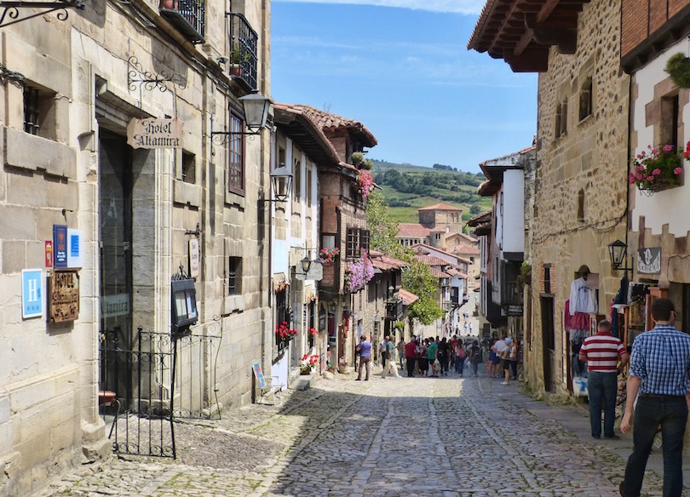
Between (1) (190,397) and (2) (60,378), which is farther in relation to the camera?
(1) (190,397)

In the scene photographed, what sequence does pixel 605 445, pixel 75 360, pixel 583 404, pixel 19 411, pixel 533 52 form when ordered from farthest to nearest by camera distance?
1. pixel 533 52
2. pixel 583 404
3. pixel 605 445
4. pixel 75 360
5. pixel 19 411

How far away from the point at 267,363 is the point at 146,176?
7112 mm

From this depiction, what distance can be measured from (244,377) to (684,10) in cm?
936

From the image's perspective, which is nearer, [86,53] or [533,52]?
[86,53]

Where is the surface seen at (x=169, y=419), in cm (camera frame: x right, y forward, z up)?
(-219, 1023, -212)

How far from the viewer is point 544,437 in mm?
10906

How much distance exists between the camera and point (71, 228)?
7562 mm

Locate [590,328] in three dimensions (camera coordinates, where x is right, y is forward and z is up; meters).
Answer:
(4.03, 13.52, -1.31)

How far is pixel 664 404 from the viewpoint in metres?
6.28

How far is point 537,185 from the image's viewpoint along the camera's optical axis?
18234mm

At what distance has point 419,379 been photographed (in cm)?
2677

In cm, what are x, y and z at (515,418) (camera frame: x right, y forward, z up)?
(278, 1340, -276)

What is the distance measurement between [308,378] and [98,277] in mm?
13350

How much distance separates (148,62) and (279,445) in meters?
5.01

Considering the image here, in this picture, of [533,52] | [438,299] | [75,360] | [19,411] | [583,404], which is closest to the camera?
[19,411]

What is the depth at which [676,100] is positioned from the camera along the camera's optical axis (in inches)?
386

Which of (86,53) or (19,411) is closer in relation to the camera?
(19,411)

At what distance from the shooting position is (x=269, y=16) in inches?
651

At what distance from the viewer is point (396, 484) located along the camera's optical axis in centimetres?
799

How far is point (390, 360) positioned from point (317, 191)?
6250mm

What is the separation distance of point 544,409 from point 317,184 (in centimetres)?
1299

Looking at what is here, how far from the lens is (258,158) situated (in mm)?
15922
